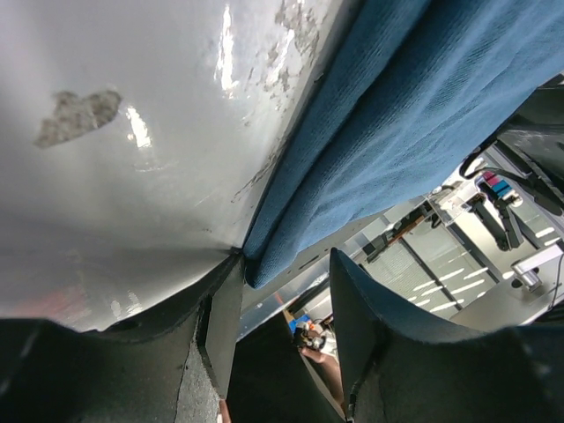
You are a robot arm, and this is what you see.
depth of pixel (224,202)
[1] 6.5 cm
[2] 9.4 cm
[2] 9.4 cm

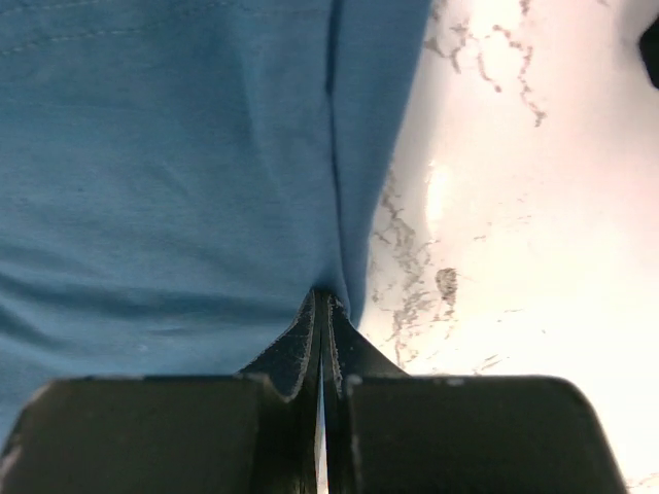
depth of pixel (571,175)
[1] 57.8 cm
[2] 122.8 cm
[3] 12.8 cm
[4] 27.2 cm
[3] 12.8 cm

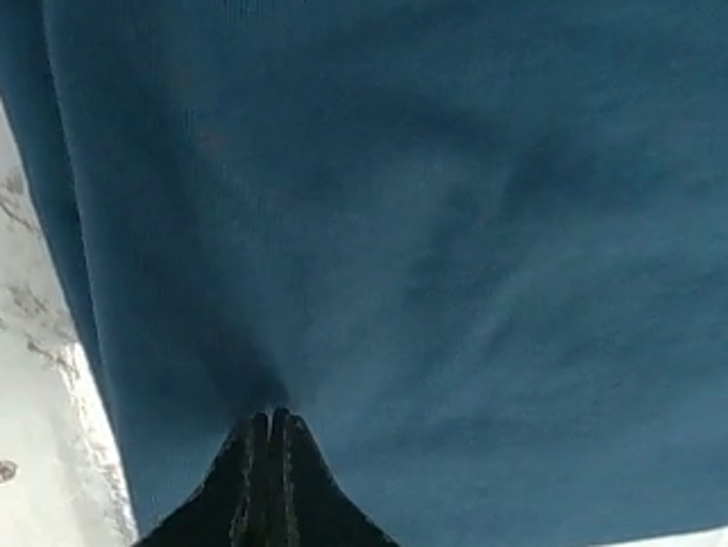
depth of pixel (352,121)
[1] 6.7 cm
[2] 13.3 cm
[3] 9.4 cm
[2] 13.3 cm

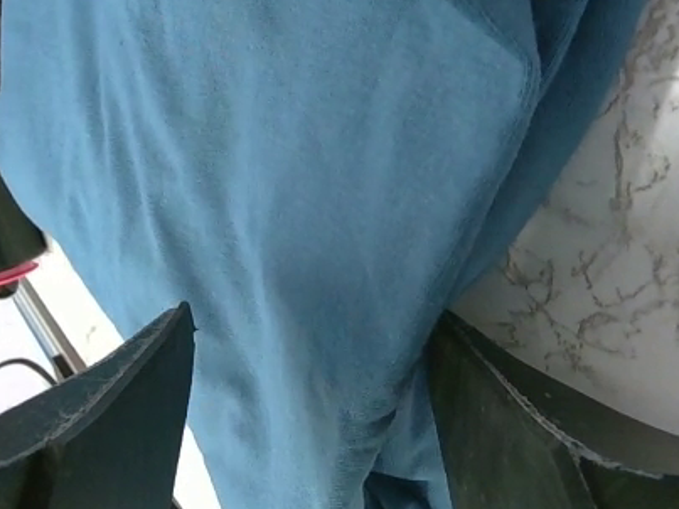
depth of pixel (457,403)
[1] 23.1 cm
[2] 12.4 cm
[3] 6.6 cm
[2] 12.4 cm

